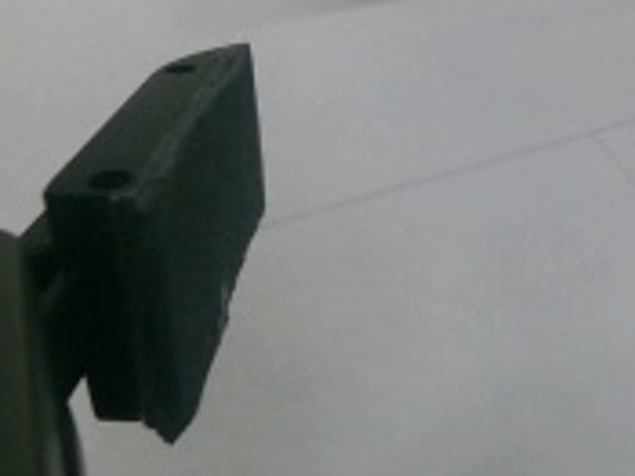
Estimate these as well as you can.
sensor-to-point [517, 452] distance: 15.8 centimetres
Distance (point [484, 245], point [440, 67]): 7.1 centimetres
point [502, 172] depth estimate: 20.8 centimetres
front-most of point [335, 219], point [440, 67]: point [335, 219]
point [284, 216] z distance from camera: 19.9 centimetres
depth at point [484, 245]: 19.2 centimetres
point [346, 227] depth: 19.6 centimetres
